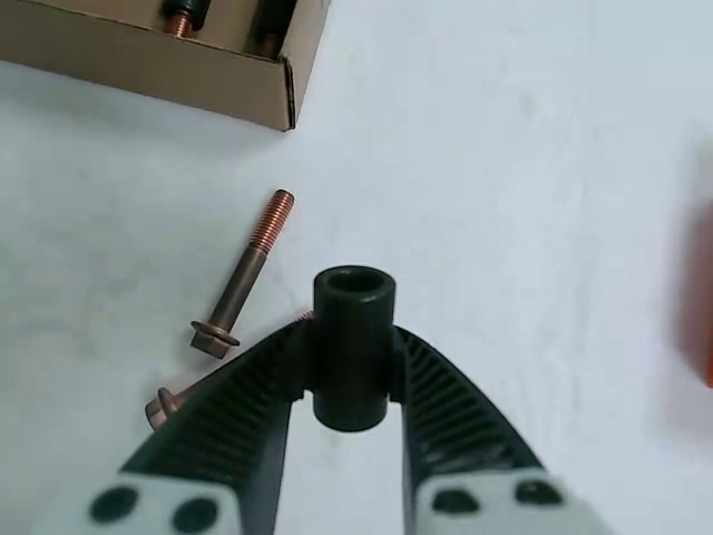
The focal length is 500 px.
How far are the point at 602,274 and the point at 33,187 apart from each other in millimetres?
252

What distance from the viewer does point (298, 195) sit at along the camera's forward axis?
0.736 feet

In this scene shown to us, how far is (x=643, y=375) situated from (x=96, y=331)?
23.3cm

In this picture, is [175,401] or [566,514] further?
[175,401]

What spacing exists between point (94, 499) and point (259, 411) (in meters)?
0.03

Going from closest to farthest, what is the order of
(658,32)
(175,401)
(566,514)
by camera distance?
1. (566,514)
2. (175,401)
3. (658,32)

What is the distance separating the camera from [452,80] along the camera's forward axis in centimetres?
24.2

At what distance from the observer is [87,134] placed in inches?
8.70

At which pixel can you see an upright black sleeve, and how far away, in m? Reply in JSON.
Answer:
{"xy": [354, 307], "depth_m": 0.117}

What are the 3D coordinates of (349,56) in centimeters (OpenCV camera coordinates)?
(-0.8, -10.1, 24.0)

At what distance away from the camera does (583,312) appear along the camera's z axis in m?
0.23

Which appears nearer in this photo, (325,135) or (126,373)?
(126,373)

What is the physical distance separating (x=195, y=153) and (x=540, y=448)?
7.72 inches

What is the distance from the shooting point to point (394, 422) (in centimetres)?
20.8

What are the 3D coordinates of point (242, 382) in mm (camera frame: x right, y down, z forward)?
(-27, 25, 108)

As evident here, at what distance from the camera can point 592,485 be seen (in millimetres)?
210

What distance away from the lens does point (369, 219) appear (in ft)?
0.74

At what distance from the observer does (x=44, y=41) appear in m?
0.20
